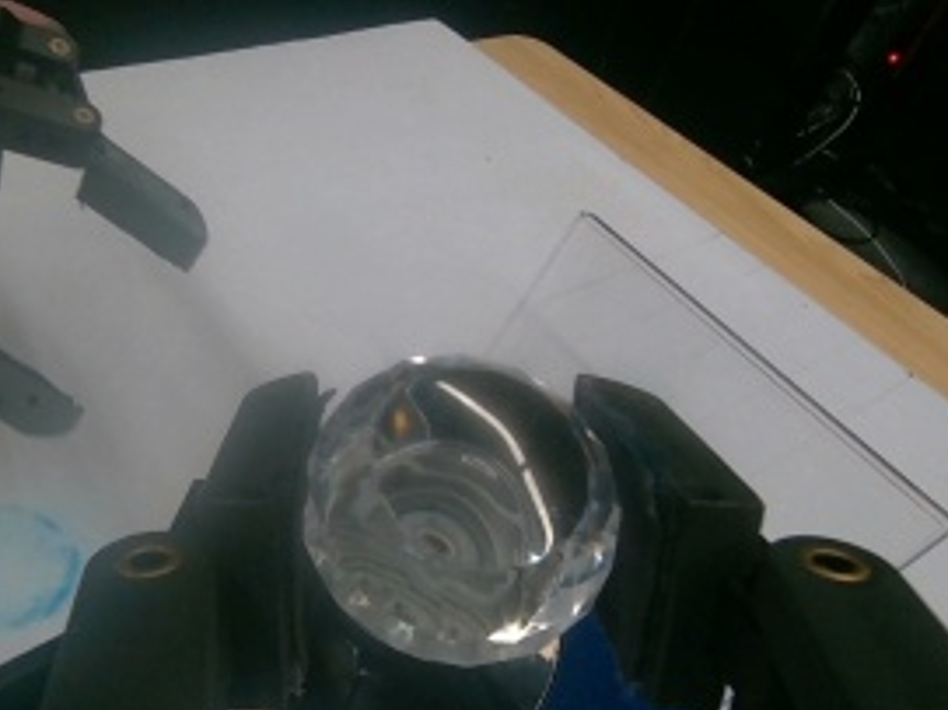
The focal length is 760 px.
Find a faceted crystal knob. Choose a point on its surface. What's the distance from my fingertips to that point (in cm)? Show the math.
Where the fingertips would meet: pixel (443, 460), depth ≈ 11.2 cm
Faceted crystal knob: pixel (460, 522), depth ≈ 8.8 cm
Ahead = object depth − fingertip depth = 8.8 − 11.2 = -2.4 cm
Right of the fingertips ≈ 0.0 cm
Down from the fingertips ≈ 0.6 cm
Total distance = √(ahead² + right² + down²) = √((-2.4)² + 0.0² + 0.6²) = 2.5 cm
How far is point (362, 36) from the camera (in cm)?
51.7
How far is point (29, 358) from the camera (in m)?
0.296
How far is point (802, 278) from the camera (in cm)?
43.4
